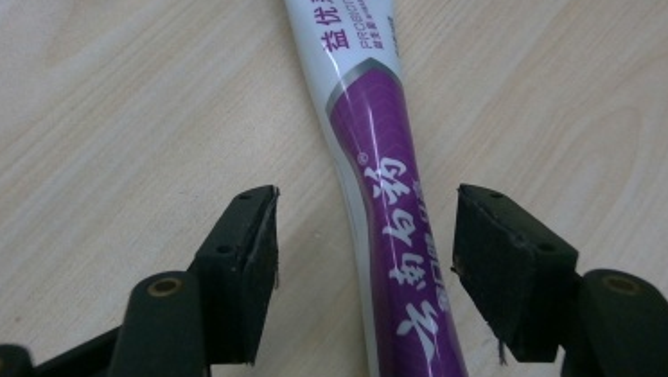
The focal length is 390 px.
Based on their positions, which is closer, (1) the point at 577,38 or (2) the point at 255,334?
(2) the point at 255,334

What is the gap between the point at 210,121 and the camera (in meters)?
0.140

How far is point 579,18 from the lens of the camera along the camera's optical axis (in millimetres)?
158

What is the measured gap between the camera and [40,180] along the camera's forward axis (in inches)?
5.21

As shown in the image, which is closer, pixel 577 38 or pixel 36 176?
pixel 36 176

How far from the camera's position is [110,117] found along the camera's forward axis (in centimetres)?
13.8

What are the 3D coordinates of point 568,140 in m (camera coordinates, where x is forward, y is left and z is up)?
(0.148, -0.090, 0.018)

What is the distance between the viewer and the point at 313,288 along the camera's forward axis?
0.132 m

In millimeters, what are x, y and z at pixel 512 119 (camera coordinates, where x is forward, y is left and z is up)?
(148, -68, 27)

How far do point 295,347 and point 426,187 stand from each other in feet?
0.233

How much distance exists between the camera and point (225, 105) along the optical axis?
14.1 centimetres

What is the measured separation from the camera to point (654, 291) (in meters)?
0.064

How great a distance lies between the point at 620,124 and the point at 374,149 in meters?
0.110

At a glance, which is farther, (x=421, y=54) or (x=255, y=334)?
(x=421, y=54)

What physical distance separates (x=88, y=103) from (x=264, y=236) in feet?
0.323

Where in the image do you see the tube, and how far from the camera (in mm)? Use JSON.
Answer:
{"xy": [377, 142], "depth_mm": 110}

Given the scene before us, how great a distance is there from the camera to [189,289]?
0.065 meters

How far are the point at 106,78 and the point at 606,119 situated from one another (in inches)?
7.48
